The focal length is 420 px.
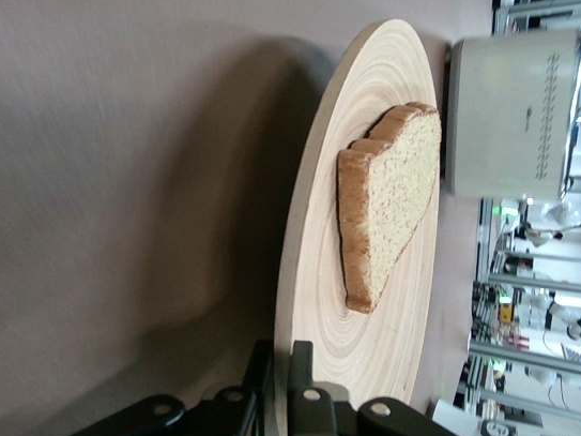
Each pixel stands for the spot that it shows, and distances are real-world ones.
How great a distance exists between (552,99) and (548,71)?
0.126ft

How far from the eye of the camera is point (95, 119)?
13.3 cm

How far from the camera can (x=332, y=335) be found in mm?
249

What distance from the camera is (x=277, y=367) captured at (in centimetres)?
15.1

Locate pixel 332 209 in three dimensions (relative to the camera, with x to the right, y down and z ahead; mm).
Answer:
(23, -5, 230)

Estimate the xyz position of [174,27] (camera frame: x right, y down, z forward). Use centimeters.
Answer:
(-4.4, -7.2, 15.9)

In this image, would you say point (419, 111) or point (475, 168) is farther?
point (475, 168)

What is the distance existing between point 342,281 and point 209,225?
0.356 ft

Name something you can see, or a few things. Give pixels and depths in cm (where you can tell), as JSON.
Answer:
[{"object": "plate", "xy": [380, 317]}, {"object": "toast", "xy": [396, 192], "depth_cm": 26.3}]

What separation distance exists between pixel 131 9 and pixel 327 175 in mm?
112

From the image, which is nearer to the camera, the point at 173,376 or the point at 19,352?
the point at 19,352

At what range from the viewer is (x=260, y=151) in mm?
215

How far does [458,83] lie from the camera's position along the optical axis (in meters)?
0.619

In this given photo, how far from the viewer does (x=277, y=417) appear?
15.6 cm

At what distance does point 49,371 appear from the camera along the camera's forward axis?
0.127 meters

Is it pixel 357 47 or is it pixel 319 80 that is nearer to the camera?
pixel 357 47

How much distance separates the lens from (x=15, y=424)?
119mm

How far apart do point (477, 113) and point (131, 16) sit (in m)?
0.586
